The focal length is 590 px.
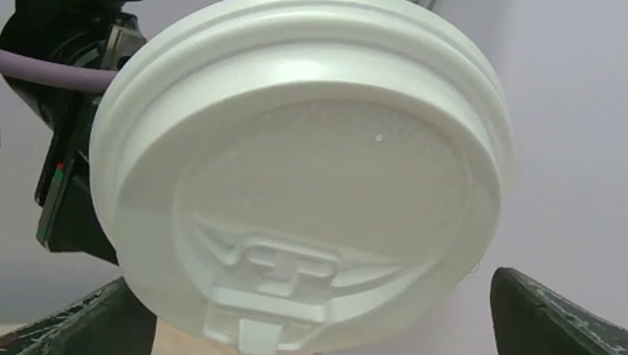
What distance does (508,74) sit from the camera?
73.4 centimetres

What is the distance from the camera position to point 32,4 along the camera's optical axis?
239 millimetres

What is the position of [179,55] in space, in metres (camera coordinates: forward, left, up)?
(0.096, 0.021, 0.019)

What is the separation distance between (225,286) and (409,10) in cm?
6.7

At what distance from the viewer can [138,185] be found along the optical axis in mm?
103

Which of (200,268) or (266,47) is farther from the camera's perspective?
(200,268)

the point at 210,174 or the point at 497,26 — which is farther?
the point at 497,26

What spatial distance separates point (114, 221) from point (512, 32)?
0.715 meters

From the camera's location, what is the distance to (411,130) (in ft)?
0.332

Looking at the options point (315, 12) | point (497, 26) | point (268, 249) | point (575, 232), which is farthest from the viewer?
point (497, 26)

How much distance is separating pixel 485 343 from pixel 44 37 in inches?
24.50

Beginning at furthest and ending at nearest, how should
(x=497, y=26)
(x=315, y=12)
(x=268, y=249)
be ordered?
1. (x=497, y=26)
2. (x=268, y=249)
3. (x=315, y=12)

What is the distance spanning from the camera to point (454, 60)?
0.325 ft

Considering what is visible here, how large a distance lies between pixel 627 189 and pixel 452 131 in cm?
59.6

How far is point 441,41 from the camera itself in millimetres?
98

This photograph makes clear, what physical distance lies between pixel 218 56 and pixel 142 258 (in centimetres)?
4.4

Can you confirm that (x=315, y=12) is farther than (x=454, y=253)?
No

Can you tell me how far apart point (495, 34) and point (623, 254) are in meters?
0.318

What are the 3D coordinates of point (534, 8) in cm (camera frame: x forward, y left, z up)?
(71.7, -26.9, 20.6)

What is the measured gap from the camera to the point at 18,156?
65.7 centimetres

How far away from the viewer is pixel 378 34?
0.095m

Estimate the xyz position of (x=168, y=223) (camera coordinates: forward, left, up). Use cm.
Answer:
(10.9, 2.6, -0.8)

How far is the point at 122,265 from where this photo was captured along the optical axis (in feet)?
0.385
